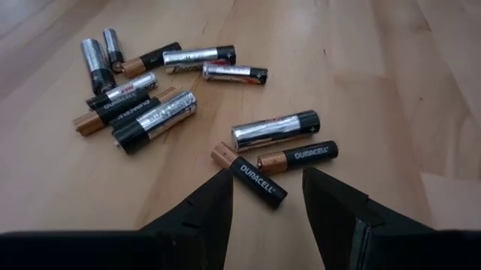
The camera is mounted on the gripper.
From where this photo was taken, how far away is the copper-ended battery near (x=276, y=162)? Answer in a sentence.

The camera depth at the copper-ended battery near (x=276, y=162) is 12.4 cm.

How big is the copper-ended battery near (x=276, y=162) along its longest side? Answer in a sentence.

The estimated length of the copper-ended battery near (x=276, y=162) is 4.5 cm.

